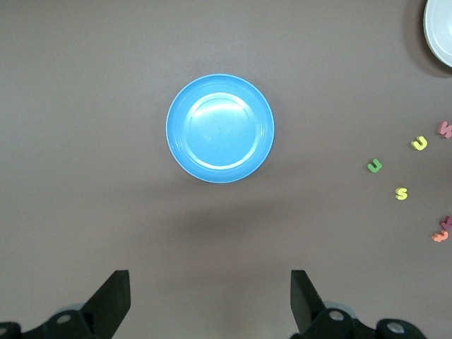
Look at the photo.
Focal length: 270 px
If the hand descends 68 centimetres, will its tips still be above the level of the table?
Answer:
no
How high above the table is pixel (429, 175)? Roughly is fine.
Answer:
0 centimetres
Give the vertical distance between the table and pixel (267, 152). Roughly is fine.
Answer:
2 centimetres
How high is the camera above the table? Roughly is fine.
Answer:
53 centimetres
